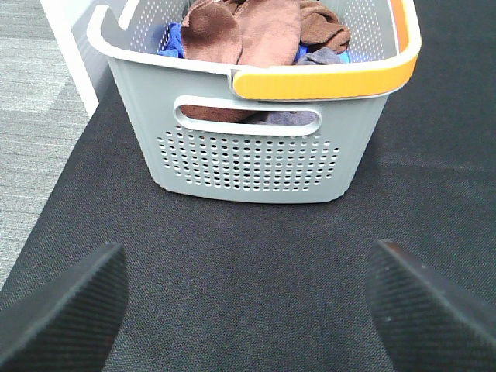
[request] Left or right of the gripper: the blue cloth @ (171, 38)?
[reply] left
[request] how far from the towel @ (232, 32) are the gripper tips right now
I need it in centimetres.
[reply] 40 cm
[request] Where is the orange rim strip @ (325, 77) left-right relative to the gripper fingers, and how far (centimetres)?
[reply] 6 cm right
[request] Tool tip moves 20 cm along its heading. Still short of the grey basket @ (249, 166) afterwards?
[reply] yes
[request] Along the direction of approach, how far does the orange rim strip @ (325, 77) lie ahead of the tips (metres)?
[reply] 0.17 m
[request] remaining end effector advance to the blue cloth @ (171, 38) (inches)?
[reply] 17 in
